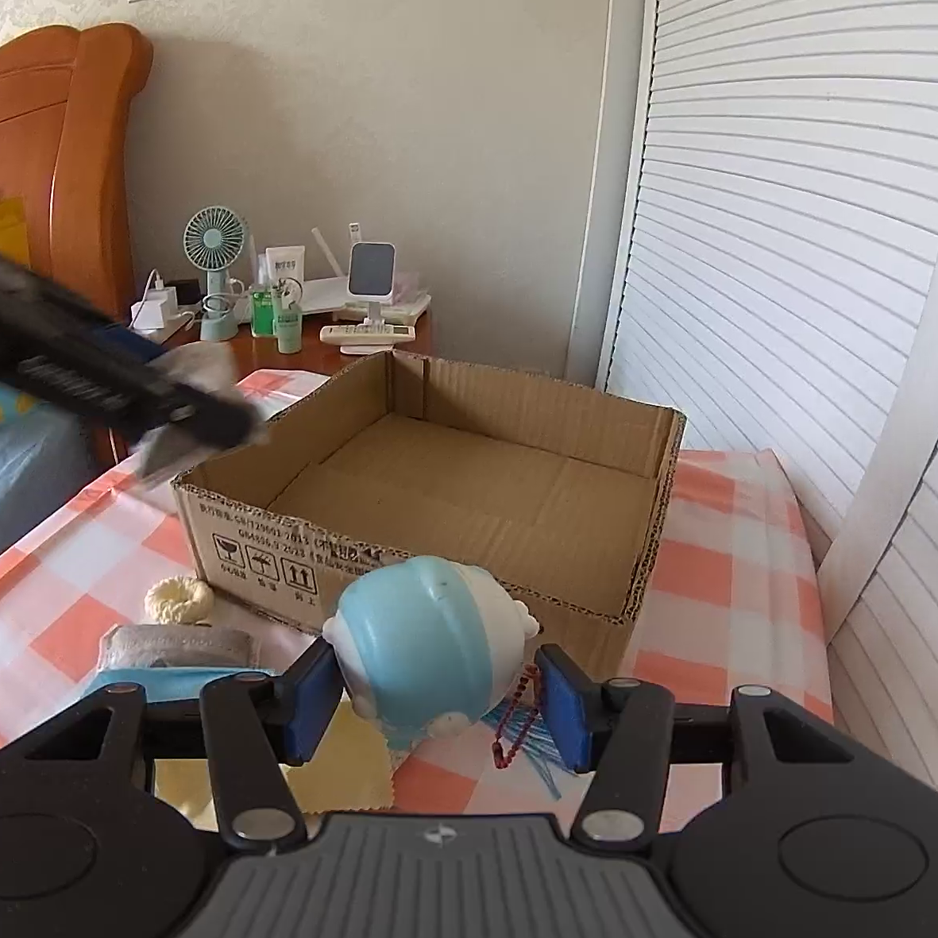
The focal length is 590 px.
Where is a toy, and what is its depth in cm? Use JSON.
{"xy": [428, 646], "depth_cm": 11.9}
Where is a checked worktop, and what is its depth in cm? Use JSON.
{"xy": [22, 575], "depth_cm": 34.4}
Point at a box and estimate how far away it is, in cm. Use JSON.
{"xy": [484, 480], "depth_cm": 43.9}
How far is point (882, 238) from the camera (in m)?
0.325
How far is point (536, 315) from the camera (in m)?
1.060
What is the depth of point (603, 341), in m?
1.053
